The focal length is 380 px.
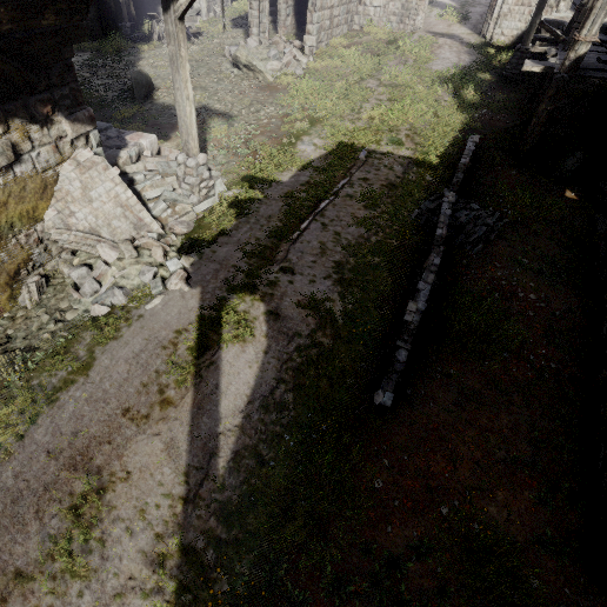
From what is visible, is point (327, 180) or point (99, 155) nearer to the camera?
point (99, 155)

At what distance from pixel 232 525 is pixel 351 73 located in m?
17.0

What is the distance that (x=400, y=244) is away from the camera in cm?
864

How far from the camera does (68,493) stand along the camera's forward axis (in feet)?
16.4

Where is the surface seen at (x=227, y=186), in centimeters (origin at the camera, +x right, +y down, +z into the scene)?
(-208, -319, 1005)

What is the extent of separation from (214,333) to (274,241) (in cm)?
278

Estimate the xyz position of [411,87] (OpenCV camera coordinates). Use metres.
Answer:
(4.20, -8.49, 14.59)

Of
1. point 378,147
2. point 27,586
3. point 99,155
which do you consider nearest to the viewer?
point 27,586

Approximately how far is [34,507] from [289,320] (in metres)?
4.48

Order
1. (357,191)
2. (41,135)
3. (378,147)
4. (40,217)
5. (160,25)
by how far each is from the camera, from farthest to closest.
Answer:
(160,25) → (378,147) → (357,191) → (40,217) → (41,135)

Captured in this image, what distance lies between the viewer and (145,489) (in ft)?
16.5

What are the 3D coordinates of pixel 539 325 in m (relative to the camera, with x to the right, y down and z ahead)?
(4.36, 0.39, 7.14)

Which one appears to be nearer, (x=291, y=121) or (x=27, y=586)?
(x=27, y=586)

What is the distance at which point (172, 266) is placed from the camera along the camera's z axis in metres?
7.58

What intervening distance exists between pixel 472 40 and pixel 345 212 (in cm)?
1573

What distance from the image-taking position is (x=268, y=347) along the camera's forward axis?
21.5 feet

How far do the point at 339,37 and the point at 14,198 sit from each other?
17833 millimetres

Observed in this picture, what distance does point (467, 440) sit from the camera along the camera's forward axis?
579 cm

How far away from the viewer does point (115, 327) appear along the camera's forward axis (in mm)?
6727

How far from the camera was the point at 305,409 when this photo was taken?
5896 millimetres

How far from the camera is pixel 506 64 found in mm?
16299

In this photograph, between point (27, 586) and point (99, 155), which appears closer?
point (27, 586)

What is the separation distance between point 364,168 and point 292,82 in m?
5.80
